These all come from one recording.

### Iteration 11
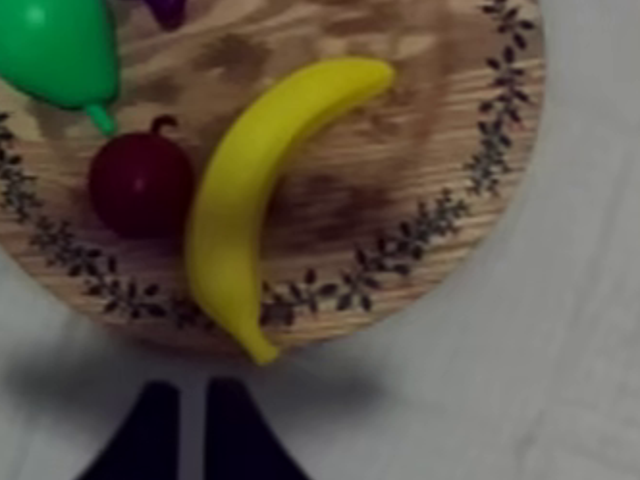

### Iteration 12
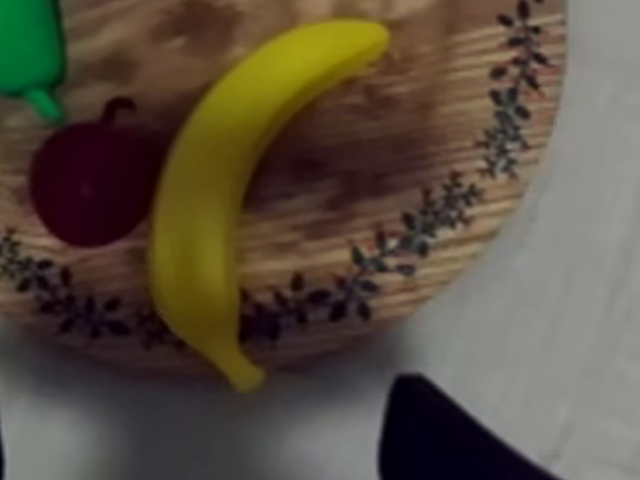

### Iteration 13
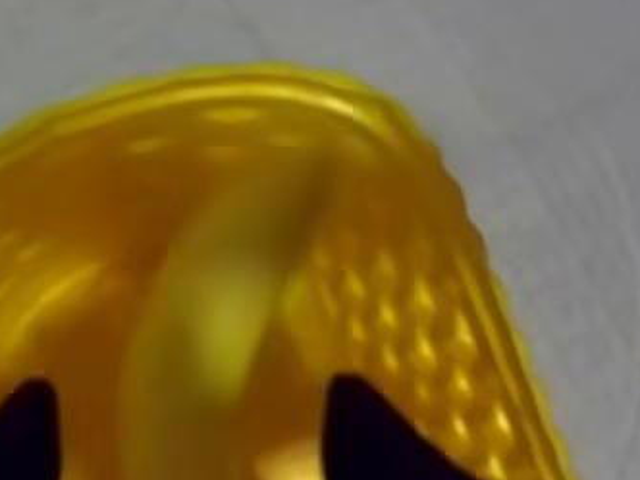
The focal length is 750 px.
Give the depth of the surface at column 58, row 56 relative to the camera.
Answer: approx. 29.5 cm
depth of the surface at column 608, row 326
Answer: approx. 31.2 cm
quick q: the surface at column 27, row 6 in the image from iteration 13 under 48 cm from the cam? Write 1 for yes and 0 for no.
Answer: 1
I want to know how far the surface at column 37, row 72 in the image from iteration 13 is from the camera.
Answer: approx. 29.3 cm
